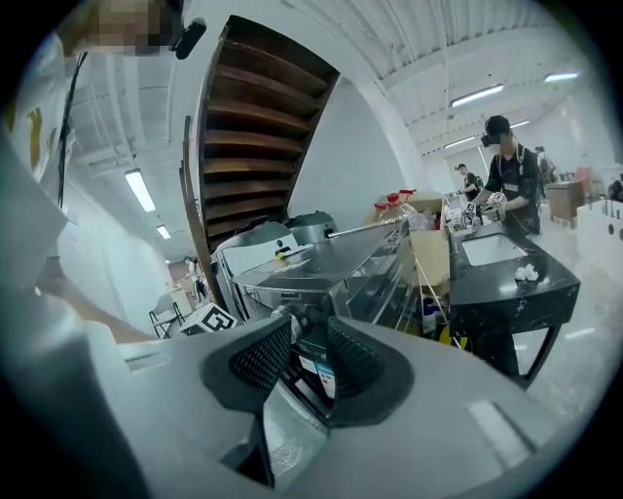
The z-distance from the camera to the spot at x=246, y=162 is 1.3 m.
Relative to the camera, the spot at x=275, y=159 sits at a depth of 1.6 m.
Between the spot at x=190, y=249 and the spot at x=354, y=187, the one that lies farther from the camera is the spot at x=190, y=249.
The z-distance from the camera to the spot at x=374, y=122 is 1.1 m.
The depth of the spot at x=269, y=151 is 1.4 m.
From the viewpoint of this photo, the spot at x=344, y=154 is 1.4 m away.
